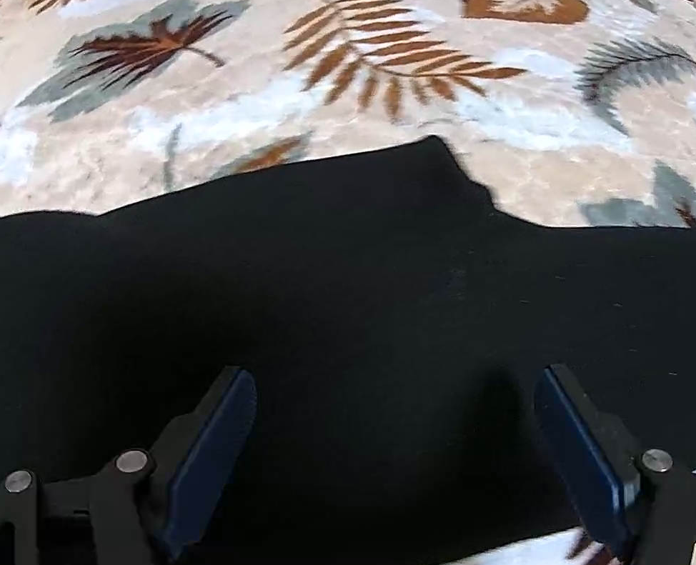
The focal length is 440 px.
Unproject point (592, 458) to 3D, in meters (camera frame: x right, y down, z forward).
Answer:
(0.047, 0.036, 0.073)

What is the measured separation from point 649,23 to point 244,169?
1.425 ft

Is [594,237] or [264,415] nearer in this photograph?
[264,415]

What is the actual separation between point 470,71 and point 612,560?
0.880 feet

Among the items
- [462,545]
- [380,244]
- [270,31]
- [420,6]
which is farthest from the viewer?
[420,6]

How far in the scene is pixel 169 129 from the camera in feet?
0.683

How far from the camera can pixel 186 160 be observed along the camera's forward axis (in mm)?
198

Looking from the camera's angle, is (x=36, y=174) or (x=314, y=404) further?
(x=36, y=174)

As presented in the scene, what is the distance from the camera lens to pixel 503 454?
0.410 feet

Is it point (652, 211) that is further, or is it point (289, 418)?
point (652, 211)

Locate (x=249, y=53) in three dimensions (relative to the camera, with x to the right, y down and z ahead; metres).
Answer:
(-0.065, -0.142, 0.245)

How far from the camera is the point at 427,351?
137mm

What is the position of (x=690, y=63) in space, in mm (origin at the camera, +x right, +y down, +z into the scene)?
(321, -205, 284)

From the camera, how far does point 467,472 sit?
123 mm

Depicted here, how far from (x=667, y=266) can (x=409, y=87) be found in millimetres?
168

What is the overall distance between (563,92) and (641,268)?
0.481 feet

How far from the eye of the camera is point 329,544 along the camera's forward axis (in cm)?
11.6

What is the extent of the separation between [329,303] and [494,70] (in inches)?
7.96

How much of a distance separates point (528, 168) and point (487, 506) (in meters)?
0.163

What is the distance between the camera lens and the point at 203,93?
223 mm

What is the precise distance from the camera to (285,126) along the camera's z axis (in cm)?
21.3

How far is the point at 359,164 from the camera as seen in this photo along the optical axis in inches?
6.62

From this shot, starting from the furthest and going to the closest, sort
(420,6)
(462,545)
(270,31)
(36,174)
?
(420,6)
(270,31)
(36,174)
(462,545)
